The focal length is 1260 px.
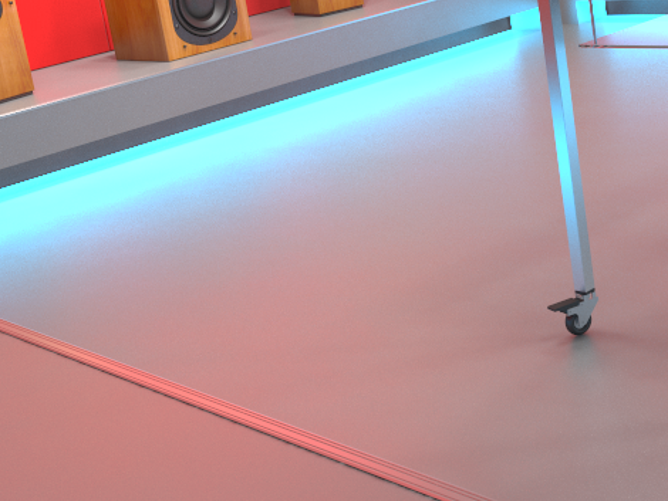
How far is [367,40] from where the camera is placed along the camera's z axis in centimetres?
461

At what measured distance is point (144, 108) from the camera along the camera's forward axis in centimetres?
404

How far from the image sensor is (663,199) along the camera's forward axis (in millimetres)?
2746

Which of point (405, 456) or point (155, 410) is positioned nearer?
point (155, 410)

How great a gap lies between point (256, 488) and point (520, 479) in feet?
1.79

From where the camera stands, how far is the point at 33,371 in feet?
5.53

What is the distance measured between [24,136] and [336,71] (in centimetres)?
140

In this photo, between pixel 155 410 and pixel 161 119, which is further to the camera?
pixel 161 119

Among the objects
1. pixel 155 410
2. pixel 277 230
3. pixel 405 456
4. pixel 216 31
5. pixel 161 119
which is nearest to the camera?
pixel 155 410

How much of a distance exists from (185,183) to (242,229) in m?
0.60

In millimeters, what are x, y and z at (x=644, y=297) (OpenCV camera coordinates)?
(552, 83, 2228)

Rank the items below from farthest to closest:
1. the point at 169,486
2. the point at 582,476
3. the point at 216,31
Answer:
the point at 216,31
the point at 582,476
the point at 169,486

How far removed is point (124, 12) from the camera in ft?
14.4

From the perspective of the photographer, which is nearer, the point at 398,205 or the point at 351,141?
the point at 398,205

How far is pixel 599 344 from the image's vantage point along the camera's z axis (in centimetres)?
207

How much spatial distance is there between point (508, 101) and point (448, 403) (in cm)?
218

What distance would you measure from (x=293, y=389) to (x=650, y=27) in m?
0.85

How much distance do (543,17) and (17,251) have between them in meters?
1.73

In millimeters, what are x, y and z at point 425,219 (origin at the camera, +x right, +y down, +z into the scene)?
(212, -72, 2905)

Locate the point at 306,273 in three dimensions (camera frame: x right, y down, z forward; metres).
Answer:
(-0.06, 0.05, 2.68)

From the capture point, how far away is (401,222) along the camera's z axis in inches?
115

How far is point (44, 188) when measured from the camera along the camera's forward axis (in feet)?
12.7

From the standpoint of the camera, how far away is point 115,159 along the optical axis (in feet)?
13.5
